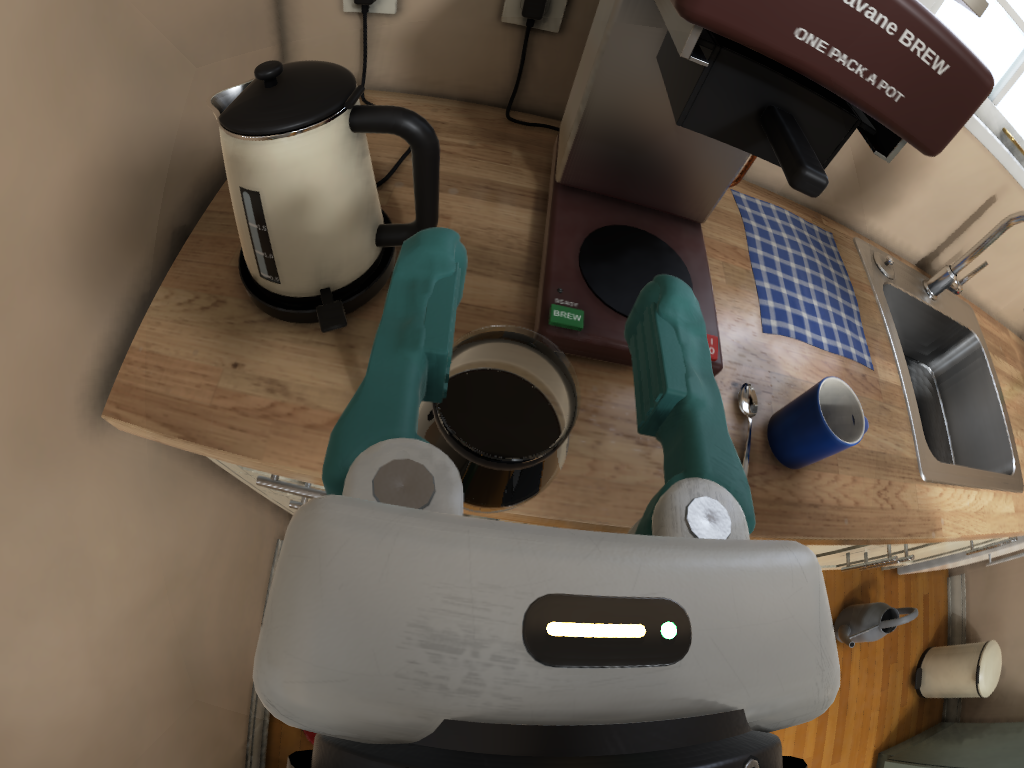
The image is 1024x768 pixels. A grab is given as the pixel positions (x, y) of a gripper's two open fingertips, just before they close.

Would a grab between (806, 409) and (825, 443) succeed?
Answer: No

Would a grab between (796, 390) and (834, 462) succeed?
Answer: Yes

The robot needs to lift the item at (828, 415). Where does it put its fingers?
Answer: [[806, 385], [840, 457]]

